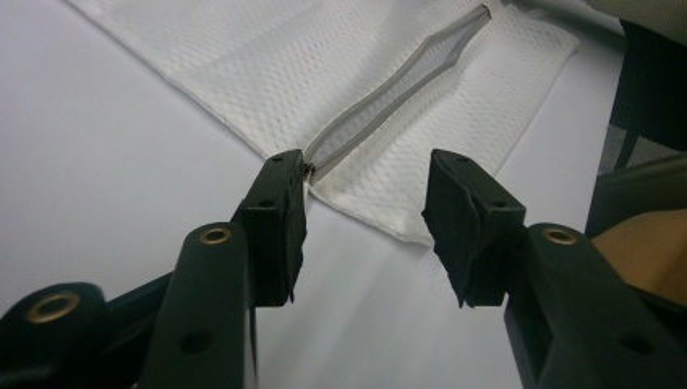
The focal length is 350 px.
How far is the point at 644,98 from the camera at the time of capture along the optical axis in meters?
0.35

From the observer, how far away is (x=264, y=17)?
0.888 feet

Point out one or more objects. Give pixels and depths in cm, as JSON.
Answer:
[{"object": "zipper", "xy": [396, 80], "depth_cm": 25.5}]

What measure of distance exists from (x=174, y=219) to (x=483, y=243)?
0.14 meters

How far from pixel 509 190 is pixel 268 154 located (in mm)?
150

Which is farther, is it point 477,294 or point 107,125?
point 107,125

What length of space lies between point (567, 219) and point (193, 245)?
8.70 inches

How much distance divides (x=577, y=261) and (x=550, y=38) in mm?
348

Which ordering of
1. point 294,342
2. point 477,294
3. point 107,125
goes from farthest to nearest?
1. point 107,125
2. point 294,342
3. point 477,294

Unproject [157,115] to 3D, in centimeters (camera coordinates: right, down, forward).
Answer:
(-10.8, -4.6, 20.3)

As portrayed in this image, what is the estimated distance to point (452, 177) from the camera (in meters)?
0.10

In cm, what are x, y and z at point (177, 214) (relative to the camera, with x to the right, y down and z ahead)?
(-8.1, 1.0, 17.1)

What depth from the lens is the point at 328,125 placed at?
0.22 m

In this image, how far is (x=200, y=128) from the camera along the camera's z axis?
0.666 ft

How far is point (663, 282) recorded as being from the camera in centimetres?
22.3

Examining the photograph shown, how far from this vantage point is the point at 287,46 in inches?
10.05

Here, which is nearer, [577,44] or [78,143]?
[78,143]

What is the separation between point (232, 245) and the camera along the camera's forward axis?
0.07m
